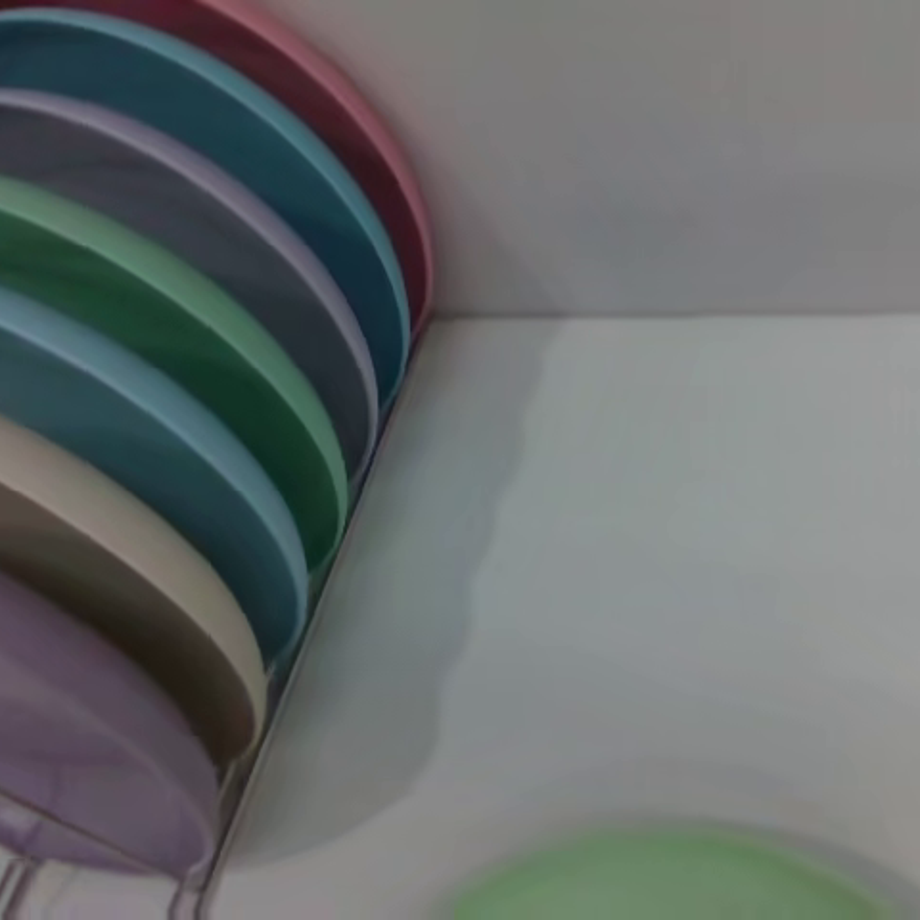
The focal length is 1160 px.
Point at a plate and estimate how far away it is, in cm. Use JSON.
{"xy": [46, 518], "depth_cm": 29.7}
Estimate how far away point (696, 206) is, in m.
0.403
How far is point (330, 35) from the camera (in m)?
0.389
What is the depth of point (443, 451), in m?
0.461
